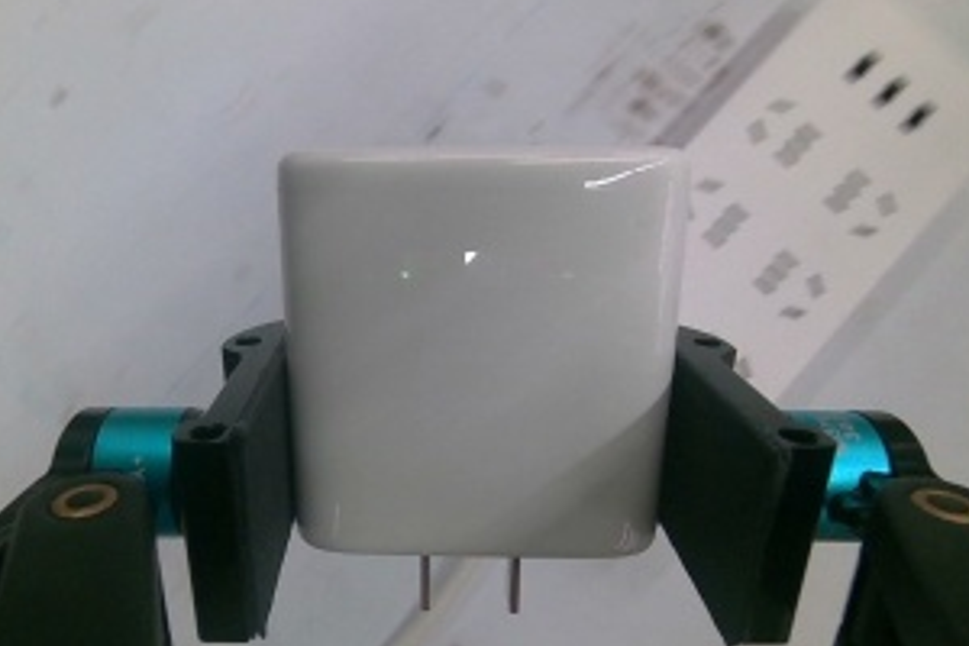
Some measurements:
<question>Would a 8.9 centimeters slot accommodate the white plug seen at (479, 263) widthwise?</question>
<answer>yes</answer>
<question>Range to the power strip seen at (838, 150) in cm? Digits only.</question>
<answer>26.7</answer>
